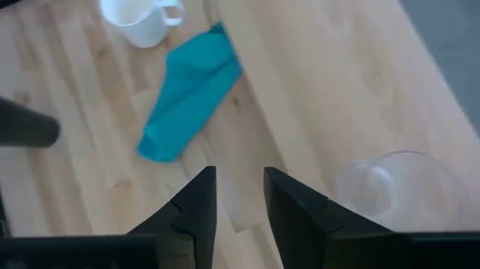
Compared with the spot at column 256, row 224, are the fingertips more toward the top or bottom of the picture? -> top
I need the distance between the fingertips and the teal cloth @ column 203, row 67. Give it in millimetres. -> 369 millimetres
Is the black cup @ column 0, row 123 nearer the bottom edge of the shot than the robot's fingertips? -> no
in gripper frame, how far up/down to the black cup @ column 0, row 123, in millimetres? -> 57 millimetres down
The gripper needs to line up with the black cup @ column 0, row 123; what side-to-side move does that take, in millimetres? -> 306 millimetres to the left
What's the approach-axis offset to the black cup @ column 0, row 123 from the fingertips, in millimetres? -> 237 millimetres
